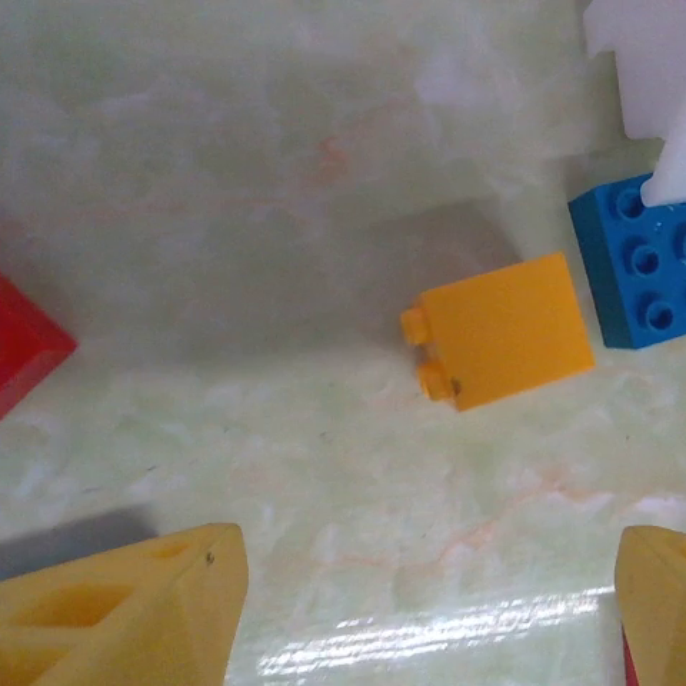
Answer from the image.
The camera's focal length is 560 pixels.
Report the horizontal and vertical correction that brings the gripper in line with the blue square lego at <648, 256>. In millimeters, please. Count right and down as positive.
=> [+61, -16]
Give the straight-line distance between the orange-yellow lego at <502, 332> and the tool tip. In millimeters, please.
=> 60
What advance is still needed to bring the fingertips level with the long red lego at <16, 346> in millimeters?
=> 49
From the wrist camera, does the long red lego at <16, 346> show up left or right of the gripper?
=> left
